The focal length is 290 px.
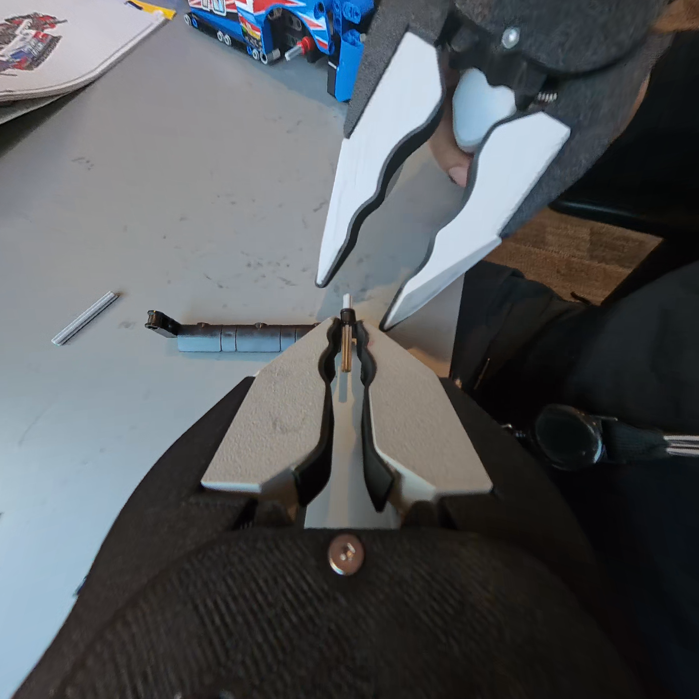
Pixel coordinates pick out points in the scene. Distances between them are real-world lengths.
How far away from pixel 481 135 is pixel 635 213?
20.7 centimetres

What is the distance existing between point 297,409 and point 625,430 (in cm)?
14.3

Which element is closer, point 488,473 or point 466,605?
point 466,605

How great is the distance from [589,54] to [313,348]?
134 millimetres

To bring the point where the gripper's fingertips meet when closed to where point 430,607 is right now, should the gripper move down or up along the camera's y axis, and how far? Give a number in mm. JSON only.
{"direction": "down", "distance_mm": 54}

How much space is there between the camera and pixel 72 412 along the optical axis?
151 millimetres

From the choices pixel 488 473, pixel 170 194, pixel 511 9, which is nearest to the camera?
pixel 488 473

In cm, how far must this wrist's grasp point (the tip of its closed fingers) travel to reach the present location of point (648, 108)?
26.3

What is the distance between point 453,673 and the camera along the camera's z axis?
0.04 meters

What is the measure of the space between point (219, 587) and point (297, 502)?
1.10 inches

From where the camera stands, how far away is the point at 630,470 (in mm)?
128

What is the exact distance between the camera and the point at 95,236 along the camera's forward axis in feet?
0.62

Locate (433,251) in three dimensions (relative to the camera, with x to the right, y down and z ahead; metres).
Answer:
(0.037, -0.043, 0.128)

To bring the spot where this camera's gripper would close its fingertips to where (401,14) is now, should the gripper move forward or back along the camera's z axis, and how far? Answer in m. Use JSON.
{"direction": "back", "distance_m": 0.043}

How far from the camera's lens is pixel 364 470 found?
8.0 centimetres

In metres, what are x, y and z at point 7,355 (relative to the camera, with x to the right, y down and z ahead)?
(-0.186, 0.003, 0.160)

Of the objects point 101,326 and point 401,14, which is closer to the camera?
point 401,14

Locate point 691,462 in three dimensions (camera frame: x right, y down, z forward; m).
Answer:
(0.132, 0.044, 0.114)

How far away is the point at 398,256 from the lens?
0.19m

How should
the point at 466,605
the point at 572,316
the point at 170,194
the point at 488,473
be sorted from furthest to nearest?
the point at 572,316 → the point at 170,194 → the point at 488,473 → the point at 466,605

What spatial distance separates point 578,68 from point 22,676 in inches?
11.99

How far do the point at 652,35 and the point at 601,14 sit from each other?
0.060ft

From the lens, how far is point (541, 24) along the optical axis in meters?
0.10

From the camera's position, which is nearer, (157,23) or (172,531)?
(172,531)

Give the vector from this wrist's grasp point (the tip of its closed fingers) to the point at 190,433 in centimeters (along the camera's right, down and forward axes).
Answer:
(-4.1, 3.7, -7.6)

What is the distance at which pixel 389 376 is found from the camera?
0.315 feet

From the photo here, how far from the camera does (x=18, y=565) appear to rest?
5.04 inches
